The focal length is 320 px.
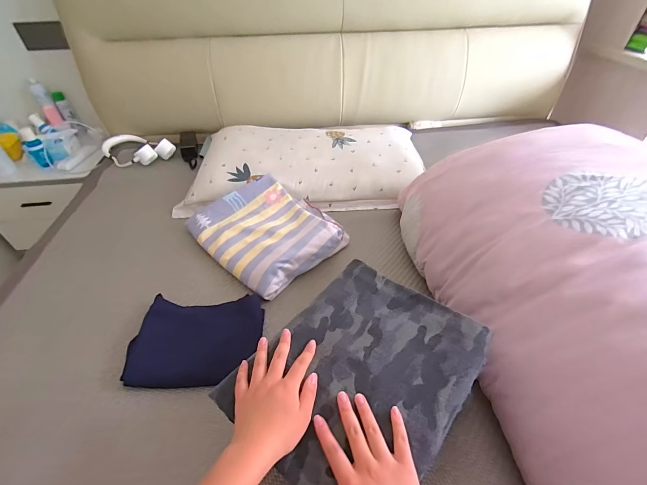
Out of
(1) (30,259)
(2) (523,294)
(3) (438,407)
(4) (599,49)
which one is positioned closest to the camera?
(3) (438,407)

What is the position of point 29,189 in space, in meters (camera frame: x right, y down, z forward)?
(-1.126, -0.205, 1.222)

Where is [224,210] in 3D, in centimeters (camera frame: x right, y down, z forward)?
(-26.1, -8.4, 83.9)

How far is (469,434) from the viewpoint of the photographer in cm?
48.8

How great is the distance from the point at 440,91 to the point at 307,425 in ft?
4.174

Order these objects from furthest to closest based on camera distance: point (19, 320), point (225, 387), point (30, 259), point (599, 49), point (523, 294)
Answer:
point (599, 49)
point (30, 259)
point (19, 320)
point (523, 294)
point (225, 387)

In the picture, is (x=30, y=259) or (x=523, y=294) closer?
(x=523, y=294)

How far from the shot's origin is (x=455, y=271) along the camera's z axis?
585 millimetres

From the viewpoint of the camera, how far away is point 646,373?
0.355 m

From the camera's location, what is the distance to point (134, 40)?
50.89 inches

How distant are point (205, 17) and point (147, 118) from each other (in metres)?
0.537

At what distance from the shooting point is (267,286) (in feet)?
2.198

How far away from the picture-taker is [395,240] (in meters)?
0.811

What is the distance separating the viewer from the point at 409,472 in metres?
0.324

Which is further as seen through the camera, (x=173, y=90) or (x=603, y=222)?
(x=173, y=90)

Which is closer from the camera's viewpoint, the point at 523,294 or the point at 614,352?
the point at 614,352

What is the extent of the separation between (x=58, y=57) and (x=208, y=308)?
4.561ft

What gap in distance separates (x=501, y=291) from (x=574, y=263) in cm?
10.2

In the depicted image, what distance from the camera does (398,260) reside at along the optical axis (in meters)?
0.767

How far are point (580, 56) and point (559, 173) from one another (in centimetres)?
125.6

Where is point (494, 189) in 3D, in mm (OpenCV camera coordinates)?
(317, -99, 590)

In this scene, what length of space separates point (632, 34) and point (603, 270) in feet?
4.247

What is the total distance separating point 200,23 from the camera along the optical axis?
1.448 meters
